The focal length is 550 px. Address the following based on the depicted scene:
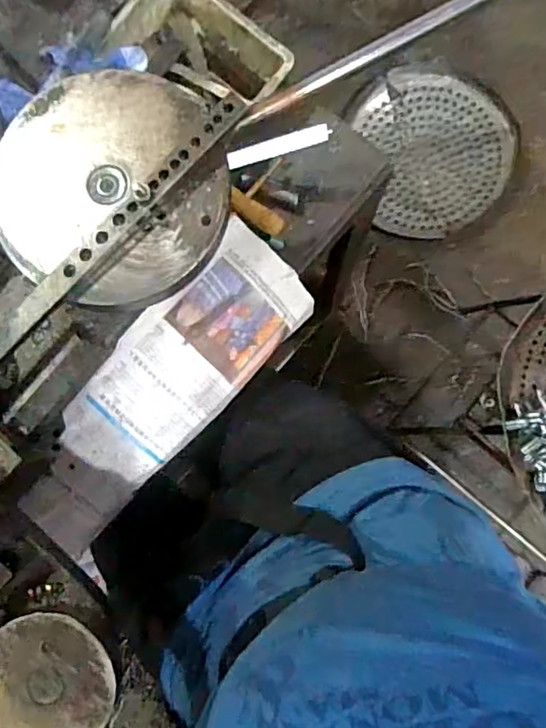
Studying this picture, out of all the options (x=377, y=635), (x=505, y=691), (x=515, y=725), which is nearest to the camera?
(x=515, y=725)

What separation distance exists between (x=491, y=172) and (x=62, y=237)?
3.763 feet

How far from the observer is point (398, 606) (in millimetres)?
364

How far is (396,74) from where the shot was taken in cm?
132.6

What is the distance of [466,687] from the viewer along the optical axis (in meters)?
0.257

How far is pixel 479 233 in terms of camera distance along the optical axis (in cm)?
132.6

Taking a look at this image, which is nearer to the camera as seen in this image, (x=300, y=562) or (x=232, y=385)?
(x=300, y=562)

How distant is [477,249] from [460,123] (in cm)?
28.5

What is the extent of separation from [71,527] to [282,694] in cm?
29.8

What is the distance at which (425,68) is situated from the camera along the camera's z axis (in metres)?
1.327

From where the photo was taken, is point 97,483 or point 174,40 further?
point 174,40

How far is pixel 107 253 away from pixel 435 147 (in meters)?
1.105

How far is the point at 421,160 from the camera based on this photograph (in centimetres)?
133.3

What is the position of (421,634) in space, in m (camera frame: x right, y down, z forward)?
(0.087, 0.159, 0.320)

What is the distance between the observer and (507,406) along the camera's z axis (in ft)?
1.980

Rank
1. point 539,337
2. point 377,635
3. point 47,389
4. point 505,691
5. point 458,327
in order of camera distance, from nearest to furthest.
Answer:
point 505,691 < point 377,635 < point 47,389 < point 539,337 < point 458,327

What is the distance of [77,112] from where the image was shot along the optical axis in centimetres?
45.8

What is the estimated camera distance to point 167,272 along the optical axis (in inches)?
16.83

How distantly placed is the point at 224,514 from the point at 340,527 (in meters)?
0.151

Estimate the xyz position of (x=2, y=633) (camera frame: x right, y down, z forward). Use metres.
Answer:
(-0.193, 0.192, 0.368)

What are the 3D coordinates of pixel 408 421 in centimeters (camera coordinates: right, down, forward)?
(29.1, 13.0, 121.9)

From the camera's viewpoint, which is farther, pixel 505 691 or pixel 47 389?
pixel 47 389

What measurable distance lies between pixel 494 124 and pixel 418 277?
1.284 feet
